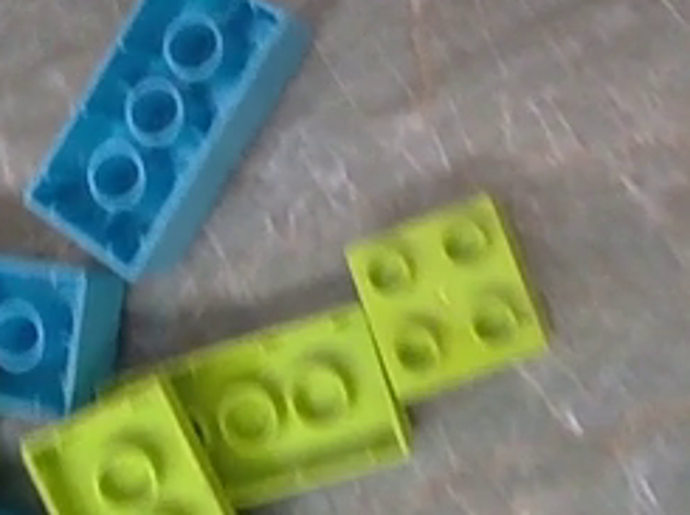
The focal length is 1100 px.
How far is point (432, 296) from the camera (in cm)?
21.7
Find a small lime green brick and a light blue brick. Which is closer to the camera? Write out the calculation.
Small lime green brick: at (440, 280), depth ≈ 21.7 cm
Light blue brick: at (201, 60), depth ≈ 24.0 cm
Depths: 21.7 < 24.0
Closer to the camera: small lime green brick
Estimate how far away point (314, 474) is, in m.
0.226
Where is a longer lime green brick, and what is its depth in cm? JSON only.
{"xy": [128, 482], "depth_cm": 22.5}
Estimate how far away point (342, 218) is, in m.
0.243
